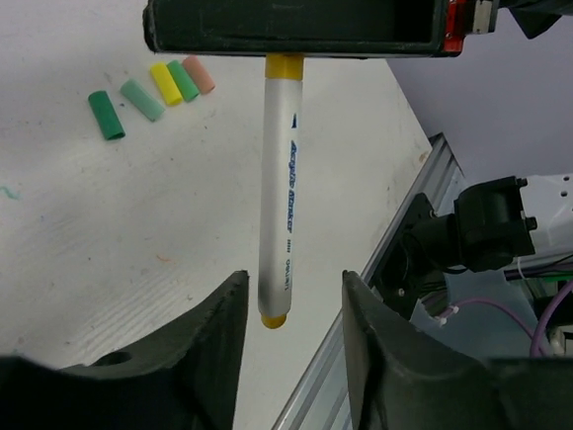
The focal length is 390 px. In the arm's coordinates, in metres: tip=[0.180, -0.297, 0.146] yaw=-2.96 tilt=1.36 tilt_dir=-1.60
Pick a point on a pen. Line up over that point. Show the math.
Pen: pixel (277, 190)
Where the gripper would land: (146, 319)
Offset right in the image ~ -0.025 m (measured parallel to the ground, though from here the point appears right of the landing spot)
Offset up in the image ~ 0.022 m
Image right, in the arm's axes = (cos(yaw), sin(yaw)) = (cos(-2.96), sin(-2.96)) = (-0.984, -0.181)
Image up, in the arm's axes = (-sin(yaw), cos(yaw)) = (0.181, -0.984)
Move = offset right * image right + offset up * image up = -0.025 * (-0.984, -0.181) + 0.022 * (0.181, -0.984) = (0.029, -0.017) m
Target = tip + move = (0.180, -0.297) + (0.029, -0.017) = (0.209, -0.314) m
Length of the move = sqrt(0.029**2 + (-0.017)**2) = 0.034 m
Lined up already (within 0.02 m)? 0.034 >= 0.02, so no
